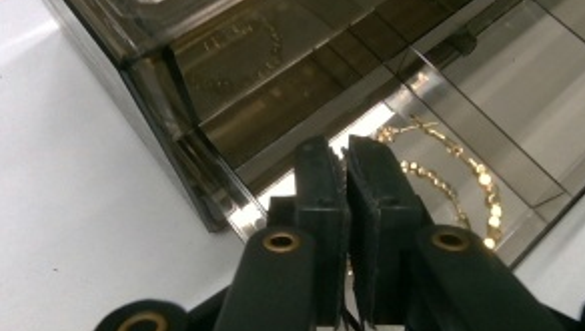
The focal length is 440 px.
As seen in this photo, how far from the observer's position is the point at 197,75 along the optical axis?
0.089m

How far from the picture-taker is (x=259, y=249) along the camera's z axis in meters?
0.069

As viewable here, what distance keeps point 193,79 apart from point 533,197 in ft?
0.495

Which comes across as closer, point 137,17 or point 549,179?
point 137,17

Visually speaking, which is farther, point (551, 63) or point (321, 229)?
point (551, 63)

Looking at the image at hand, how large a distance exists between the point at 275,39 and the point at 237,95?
0.054 ft

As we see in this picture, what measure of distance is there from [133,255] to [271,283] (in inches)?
4.67

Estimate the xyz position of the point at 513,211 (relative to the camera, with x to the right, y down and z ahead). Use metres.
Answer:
(0.089, 0.018, 0.174)

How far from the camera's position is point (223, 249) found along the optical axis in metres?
0.166

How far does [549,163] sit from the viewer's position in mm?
184

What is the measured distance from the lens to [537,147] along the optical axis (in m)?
0.187

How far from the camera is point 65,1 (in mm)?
80

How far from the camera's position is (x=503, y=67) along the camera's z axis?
0.670 ft

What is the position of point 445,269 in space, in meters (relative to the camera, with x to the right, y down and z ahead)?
(0.023, 0.015, 0.065)

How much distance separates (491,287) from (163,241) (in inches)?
5.19

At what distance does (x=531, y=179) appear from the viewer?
0.180 m

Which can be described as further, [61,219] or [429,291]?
[61,219]

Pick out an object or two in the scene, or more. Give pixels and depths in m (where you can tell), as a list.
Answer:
- gold bead chain (479,179)
- open drawer (569,97): 0.198 m
